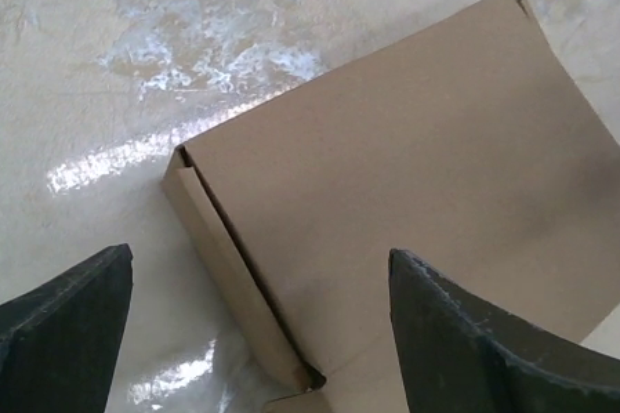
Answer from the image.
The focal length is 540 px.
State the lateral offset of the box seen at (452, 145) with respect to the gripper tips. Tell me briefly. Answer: I'd say 0.075 meters to the right.
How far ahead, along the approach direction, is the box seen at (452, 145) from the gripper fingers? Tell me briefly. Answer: 0.070 meters in the pointing direction.
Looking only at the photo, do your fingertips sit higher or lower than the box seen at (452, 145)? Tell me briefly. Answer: In the photo, the fingertips appear lower than the box seen at (452, 145).
